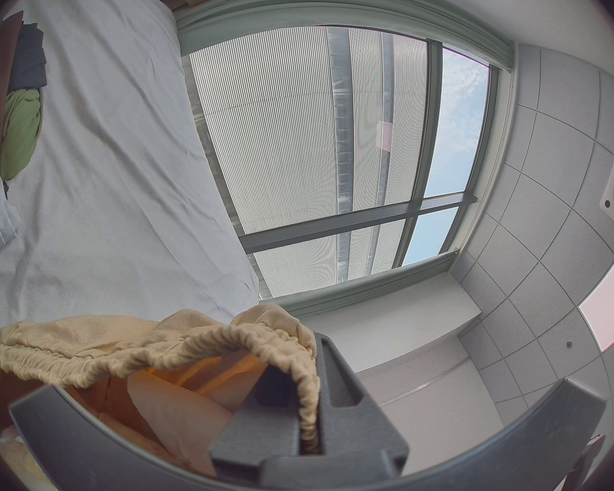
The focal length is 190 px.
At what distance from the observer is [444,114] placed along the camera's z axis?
1.114m

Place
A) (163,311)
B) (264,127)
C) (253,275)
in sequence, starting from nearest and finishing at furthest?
(163,311), (264,127), (253,275)

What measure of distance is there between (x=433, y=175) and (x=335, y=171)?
104.9 cm

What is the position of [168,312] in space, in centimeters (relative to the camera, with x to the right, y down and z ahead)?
(-36.6, 18.1, 40.5)

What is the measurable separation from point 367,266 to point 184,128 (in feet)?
6.571

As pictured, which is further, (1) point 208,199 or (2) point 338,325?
(2) point 338,325

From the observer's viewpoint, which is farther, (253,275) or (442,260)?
(442,260)

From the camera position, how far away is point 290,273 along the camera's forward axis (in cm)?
180.3

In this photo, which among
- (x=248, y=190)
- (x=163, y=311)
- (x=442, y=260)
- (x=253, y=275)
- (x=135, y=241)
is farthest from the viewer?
(x=442, y=260)

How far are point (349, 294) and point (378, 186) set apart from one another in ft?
3.850

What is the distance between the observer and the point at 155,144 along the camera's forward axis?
0.432 metres

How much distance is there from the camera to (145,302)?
0.334 metres

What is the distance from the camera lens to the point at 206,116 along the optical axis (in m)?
0.859

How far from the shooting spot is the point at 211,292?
0.701 m

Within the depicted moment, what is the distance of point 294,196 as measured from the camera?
4.535 feet

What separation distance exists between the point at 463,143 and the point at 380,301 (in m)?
2.005

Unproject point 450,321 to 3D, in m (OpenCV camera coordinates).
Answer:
(1.790, 0.964, 1.875)

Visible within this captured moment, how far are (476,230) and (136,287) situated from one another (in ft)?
9.488

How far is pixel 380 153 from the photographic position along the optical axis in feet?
4.244

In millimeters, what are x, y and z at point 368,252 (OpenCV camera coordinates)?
(649, 79, 1903)

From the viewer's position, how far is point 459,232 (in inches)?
81.77

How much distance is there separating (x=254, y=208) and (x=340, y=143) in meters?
0.787

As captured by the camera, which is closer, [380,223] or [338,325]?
[380,223]
